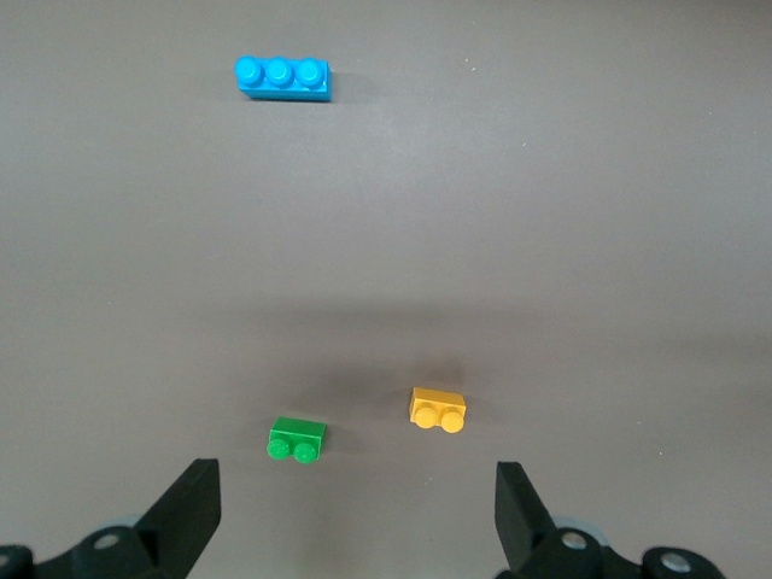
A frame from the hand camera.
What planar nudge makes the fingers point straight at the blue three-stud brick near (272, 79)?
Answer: left 11.2 cm, then up 25.6 cm
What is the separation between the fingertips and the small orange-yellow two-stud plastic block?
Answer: roughly 40.3 cm
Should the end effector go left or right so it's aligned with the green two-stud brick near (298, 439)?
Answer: left
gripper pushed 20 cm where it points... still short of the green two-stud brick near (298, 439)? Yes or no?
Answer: yes
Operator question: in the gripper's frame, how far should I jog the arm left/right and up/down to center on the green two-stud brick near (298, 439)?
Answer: left 10.0 cm, then down 14.6 cm
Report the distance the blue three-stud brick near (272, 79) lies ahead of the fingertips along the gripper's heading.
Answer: roughly 34.0 cm
